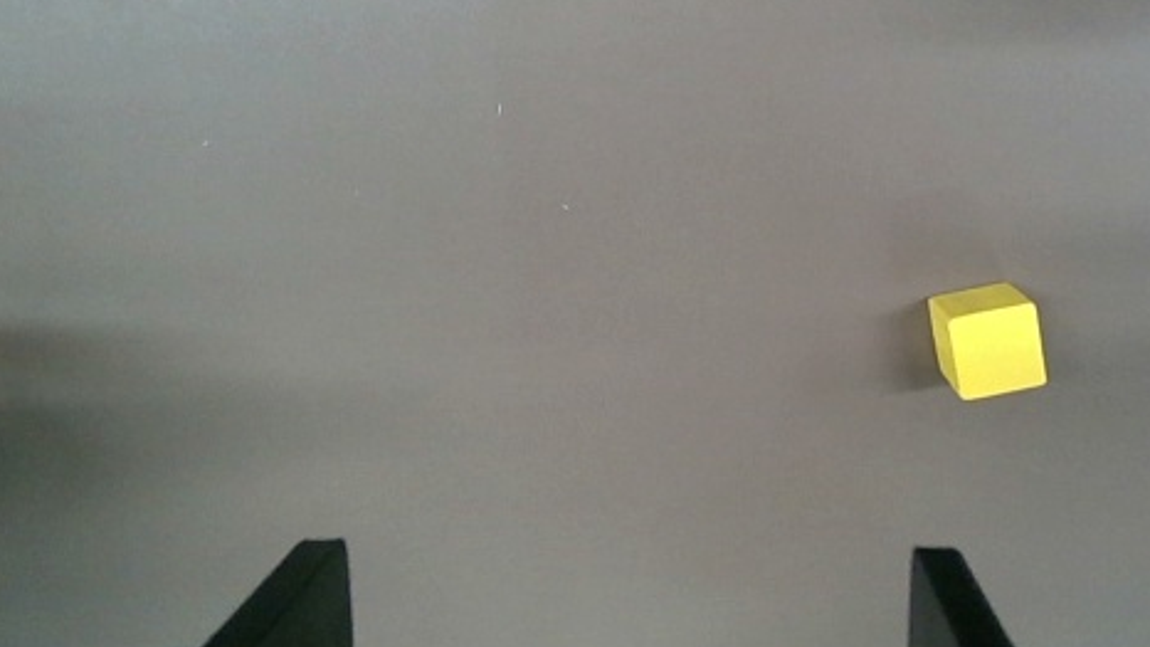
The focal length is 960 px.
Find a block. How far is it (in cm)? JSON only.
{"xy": [988, 324], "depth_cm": 52.9}
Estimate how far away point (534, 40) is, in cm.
54.5
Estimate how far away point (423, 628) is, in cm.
61.6
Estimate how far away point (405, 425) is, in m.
0.590
